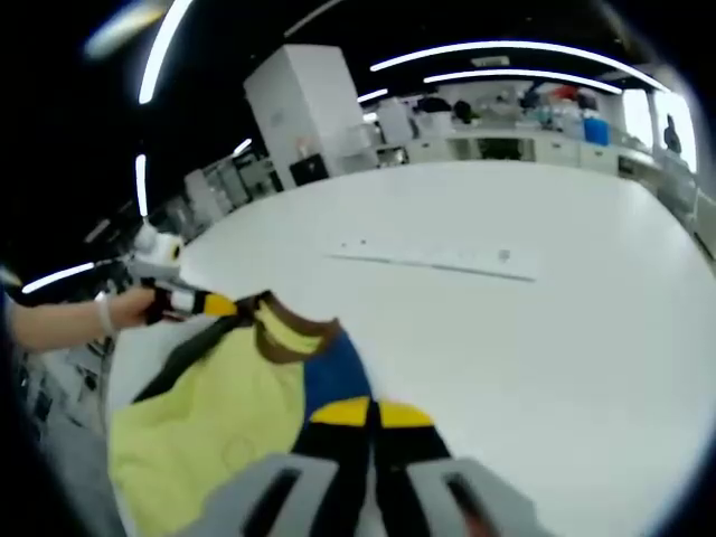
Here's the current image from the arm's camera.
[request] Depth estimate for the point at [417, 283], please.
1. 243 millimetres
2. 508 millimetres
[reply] 1.
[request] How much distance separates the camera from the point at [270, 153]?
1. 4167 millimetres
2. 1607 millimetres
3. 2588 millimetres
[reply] 3.
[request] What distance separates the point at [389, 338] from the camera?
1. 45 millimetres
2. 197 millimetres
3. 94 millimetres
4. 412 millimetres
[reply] 2.
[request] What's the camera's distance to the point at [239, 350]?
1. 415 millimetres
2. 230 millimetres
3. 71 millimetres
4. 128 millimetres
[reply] 2.
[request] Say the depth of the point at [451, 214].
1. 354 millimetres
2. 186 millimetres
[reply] 1.
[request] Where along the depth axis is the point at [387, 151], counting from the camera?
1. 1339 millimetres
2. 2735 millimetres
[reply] 2.
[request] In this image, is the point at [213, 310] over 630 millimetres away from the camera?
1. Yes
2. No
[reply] 2.
